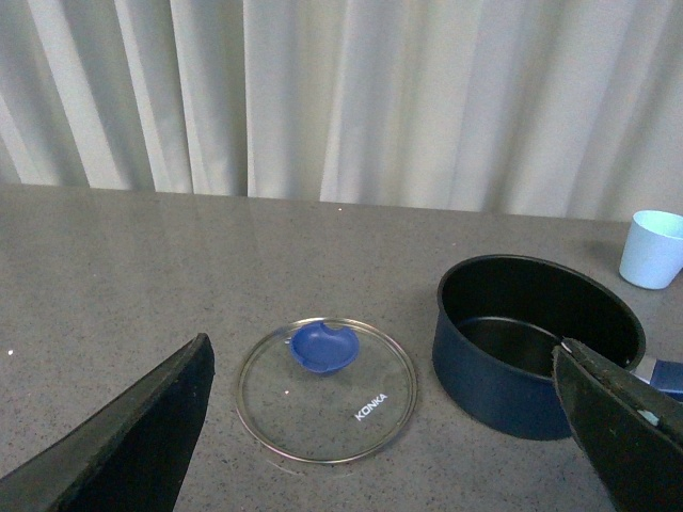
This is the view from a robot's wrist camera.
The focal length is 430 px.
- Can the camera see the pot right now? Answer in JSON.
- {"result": true}
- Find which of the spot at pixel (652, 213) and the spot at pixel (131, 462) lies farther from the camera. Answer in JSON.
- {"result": "spot at pixel (652, 213)"}
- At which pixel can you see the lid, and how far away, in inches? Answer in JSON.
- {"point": [326, 389], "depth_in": 15.6}
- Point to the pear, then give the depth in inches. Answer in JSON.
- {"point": null, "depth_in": null}
